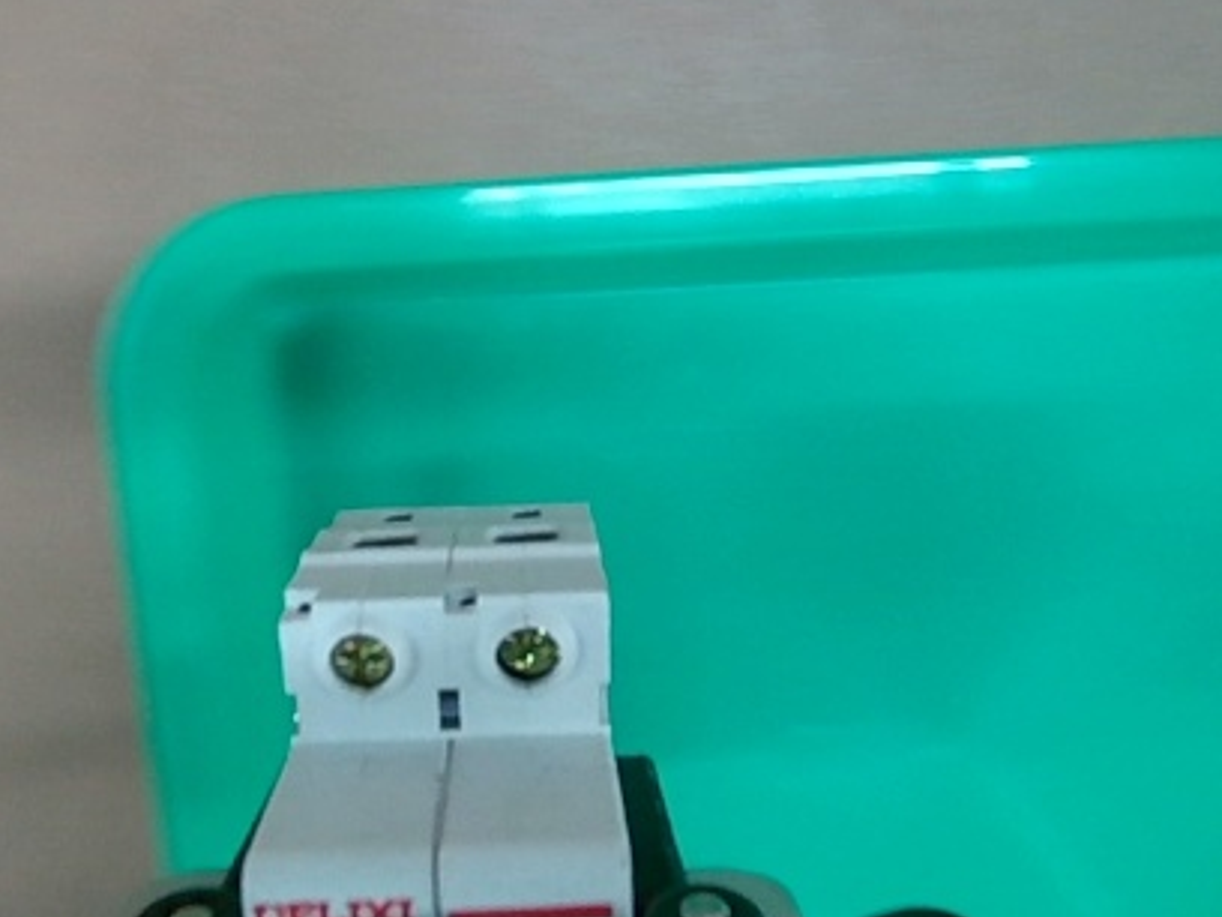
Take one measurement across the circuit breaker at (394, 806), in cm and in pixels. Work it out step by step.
Physical size ≈ 3.7 cm
Endpoints: (265, 806), (624, 806)
Size in the image = 624 - 265 = 359 px
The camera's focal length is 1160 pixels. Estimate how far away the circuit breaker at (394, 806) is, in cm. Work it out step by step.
Distance from the camera = focal length × physical size / size in the image = 1160 × 3.7 / 359 = 12.0 cm
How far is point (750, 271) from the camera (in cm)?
23.7
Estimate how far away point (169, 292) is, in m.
0.215
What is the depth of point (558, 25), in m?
0.232
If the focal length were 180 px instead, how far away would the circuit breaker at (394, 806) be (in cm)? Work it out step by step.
Distance from the camera = focal length × physical size / size in the image = 180 × 3.7 / 359 = 1.9 cm
